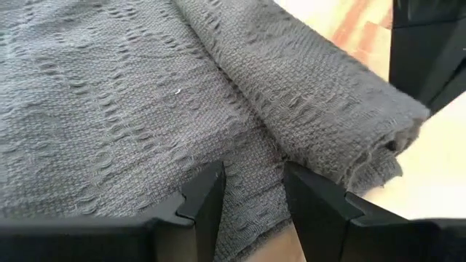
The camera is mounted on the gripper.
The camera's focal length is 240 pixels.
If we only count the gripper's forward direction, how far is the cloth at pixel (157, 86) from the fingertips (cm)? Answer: 3.8
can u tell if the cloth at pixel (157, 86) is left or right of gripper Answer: left
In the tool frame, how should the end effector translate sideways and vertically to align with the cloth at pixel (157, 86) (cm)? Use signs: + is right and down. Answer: [-5.4, -3.4]
